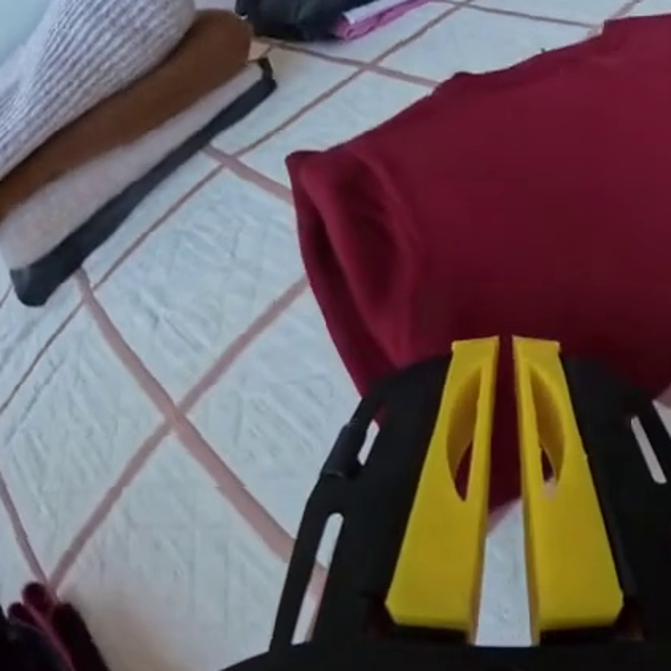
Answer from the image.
> From where this photo was taken, how far away is point column 261, row 172?
~46.0 cm
> When you look at this picture and think about how far things are from the camera, which would you say is nearer, point column 108, row 479 or point column 298, row 148?
point column 108, row 479
> Does point column 267, row 290 fall at a range of less than 20 cm from the camera? (Y/N)
N
